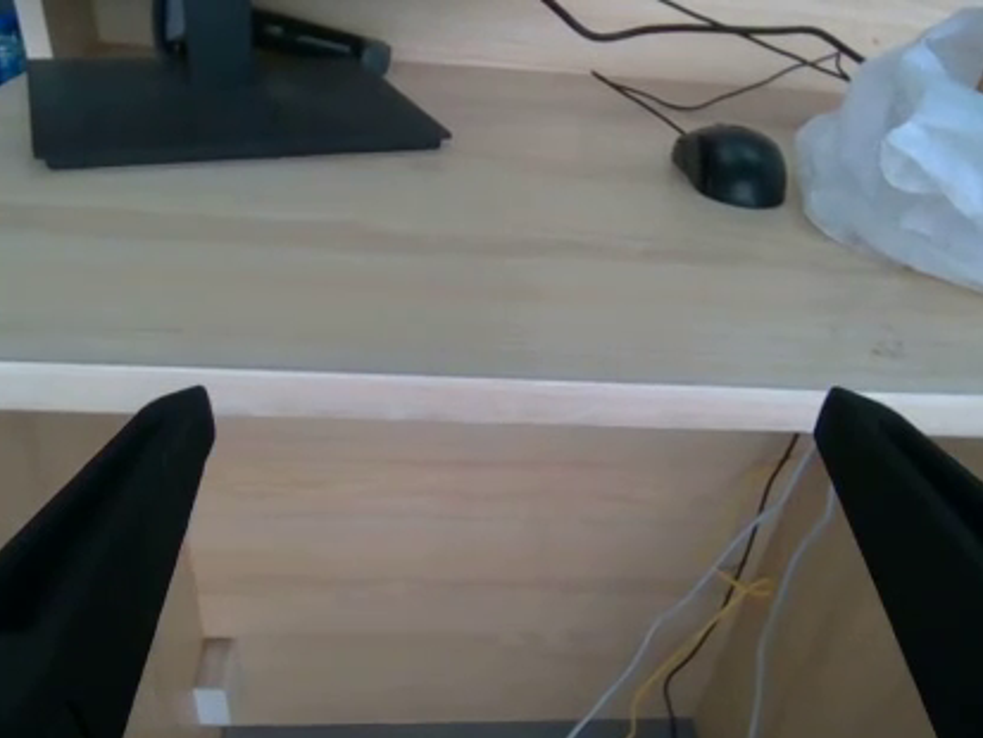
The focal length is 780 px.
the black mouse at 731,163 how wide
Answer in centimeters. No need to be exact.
7 centimeters.
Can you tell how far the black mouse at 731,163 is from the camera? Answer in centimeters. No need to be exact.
43 centimeters.
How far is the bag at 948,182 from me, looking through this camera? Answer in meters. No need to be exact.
0.30 meters.
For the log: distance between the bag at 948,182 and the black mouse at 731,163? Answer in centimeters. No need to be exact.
14 centimeters.
